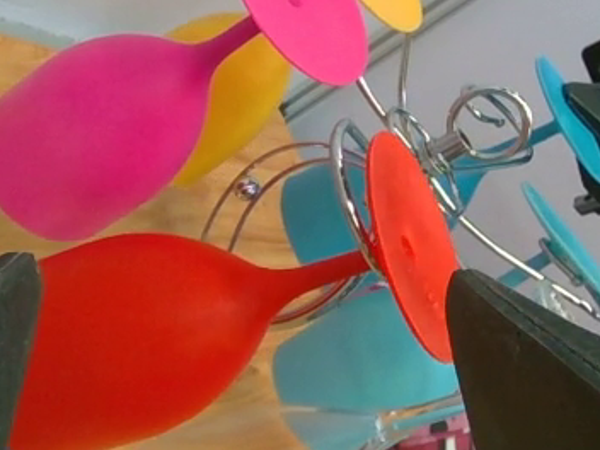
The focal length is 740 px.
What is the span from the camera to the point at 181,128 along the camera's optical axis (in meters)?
0.295

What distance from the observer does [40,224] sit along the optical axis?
0.978ft

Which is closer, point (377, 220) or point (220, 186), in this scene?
point (377, 220)

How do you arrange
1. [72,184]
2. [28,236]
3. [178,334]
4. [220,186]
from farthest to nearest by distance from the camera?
[220,186], [28,236], [72,184], [178,334]

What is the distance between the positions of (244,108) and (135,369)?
6.82 inches

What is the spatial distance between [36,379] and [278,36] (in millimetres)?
148

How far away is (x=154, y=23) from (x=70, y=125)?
0.515m

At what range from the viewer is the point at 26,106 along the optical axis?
0.939 feet

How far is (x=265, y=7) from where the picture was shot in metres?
0.240

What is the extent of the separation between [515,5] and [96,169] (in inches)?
29.60

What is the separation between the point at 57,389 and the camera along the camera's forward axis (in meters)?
0.259

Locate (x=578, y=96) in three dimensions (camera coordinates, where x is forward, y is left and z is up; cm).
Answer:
(41.7, -15.3, 7.2)

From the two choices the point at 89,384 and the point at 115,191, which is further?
the point at 115,191

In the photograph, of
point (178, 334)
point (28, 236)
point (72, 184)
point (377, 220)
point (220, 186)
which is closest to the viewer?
point (377, 220)

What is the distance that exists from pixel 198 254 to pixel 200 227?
466 millimetres

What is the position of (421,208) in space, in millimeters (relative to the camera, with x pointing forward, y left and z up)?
(251, -40, 6)

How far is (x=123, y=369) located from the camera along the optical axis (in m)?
0.258

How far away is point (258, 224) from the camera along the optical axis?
827 millimetres

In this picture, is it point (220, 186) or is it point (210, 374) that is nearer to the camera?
point (210, 374)

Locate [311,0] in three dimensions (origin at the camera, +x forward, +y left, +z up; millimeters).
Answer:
(266, -3, 82)

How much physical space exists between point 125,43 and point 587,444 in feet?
0.804

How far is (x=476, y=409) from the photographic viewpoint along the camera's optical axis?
0.131 metres

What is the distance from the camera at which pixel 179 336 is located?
0.258 m
